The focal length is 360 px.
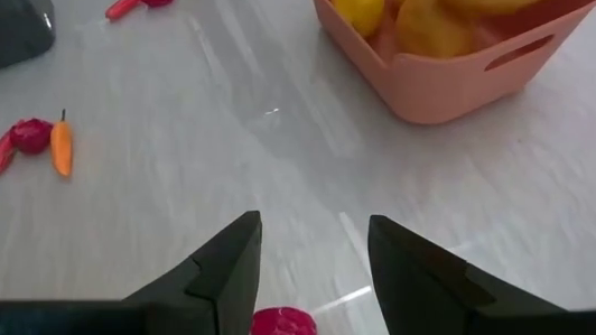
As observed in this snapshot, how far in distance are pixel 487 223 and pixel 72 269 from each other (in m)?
0.28

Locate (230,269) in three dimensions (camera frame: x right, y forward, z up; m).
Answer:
(-0.013, 0.069, -0.019)

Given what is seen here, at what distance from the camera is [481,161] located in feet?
0.84

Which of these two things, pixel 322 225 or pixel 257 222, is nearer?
pixel 257 222

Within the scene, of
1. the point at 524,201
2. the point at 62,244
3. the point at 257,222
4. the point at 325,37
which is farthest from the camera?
the point at 325,37

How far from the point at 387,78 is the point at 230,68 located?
15.8 cm

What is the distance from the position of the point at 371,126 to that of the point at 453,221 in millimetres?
93

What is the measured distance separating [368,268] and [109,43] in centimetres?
36.0

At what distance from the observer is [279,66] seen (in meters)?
0.33

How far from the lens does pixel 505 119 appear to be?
0.889 ft

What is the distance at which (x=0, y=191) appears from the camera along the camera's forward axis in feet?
0.96

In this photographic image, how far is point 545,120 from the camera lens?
267 millimetres

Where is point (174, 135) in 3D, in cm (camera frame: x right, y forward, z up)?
(-10.6, 30.4, 2.8)

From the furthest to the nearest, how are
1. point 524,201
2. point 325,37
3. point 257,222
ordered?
1. point 325,37
2. point 524,201
3. point 257,222

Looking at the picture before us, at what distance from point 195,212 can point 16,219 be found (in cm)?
15.0

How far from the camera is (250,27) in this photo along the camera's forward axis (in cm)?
37.1

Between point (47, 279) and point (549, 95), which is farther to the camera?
point (549, 95)

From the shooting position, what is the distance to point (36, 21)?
1.188 ft

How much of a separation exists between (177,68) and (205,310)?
0.34 m

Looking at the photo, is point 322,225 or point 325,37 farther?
point 325,37

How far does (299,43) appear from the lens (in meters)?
0.35

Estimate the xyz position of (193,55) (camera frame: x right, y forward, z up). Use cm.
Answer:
(-10.6, 35.9, 11.3)

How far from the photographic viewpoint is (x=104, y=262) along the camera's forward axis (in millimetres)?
248
